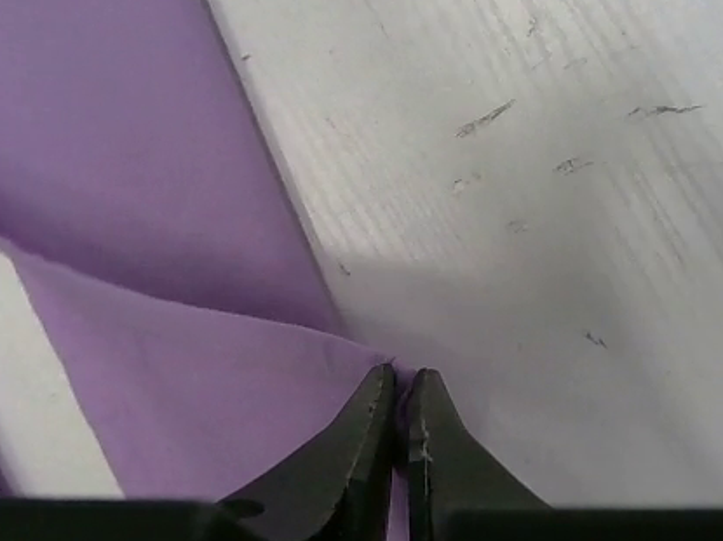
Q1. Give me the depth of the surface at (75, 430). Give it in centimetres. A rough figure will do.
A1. ~22 cm

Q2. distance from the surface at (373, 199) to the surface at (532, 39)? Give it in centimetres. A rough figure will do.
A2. ~5 cm

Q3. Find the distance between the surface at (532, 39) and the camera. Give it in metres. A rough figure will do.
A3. ~0.16 m

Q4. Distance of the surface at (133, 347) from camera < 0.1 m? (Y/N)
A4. N

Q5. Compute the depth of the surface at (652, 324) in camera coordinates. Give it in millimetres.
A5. ~163 mm

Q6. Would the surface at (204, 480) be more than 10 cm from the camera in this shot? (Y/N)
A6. Y

